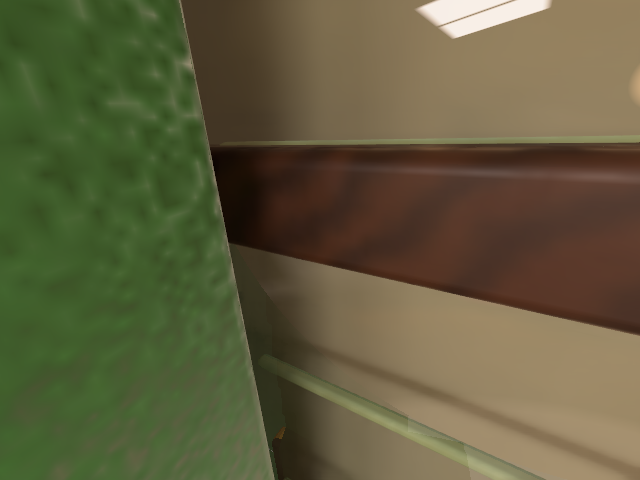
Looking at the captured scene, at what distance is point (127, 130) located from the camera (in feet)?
0.292

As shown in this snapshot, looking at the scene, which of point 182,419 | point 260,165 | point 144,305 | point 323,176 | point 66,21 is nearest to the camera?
point 66,21

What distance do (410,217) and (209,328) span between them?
103 mm

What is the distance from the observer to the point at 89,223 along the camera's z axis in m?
0.084

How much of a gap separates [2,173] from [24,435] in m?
0.068

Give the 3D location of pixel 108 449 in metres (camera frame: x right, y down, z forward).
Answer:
(-0.070, 0.069, 0.099)

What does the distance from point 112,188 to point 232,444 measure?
0.137 meters

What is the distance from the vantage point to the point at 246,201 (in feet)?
0.636

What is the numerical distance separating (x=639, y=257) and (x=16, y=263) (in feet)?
0.612

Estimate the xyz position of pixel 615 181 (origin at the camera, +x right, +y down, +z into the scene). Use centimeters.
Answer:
(9.8, -1.9, 9.9)

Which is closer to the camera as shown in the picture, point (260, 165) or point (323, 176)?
point (323, 176)

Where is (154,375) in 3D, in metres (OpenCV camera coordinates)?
(-0.060, 0.049, 0.109)

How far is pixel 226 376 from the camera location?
141 mm

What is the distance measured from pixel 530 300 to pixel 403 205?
2.62 inches

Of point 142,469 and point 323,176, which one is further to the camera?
point 323,176

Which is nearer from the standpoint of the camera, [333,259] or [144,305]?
[144,305]

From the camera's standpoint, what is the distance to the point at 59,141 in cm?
7.6

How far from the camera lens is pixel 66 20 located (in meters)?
0.074

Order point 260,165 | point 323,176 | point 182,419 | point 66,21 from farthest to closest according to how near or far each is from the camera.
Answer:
1. point 260,165
2. point 323,176
3. point 182,419
4. point 66,21

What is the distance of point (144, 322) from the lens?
103 millimetres

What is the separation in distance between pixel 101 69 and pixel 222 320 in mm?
99

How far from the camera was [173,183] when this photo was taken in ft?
0.341

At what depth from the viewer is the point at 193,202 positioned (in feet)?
0.367
